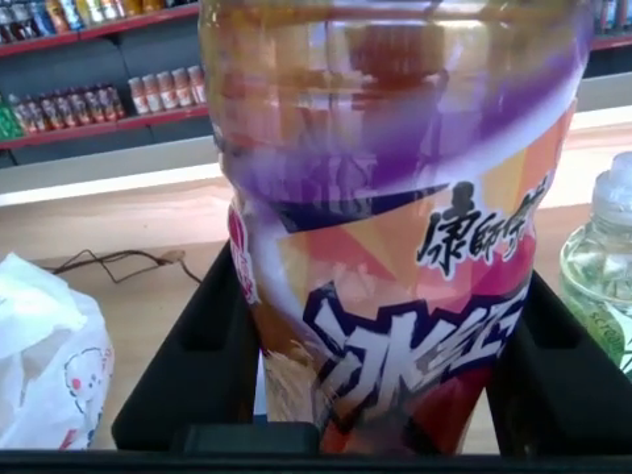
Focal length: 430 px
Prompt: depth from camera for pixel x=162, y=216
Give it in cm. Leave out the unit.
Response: 73.9

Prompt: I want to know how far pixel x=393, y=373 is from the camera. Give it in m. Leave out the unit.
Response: 0.077

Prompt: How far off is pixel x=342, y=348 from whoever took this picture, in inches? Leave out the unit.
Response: 3.0

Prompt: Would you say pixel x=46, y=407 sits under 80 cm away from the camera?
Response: yes

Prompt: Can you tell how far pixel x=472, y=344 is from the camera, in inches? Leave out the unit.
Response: 3.0

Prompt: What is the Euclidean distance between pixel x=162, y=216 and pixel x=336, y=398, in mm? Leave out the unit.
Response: 710

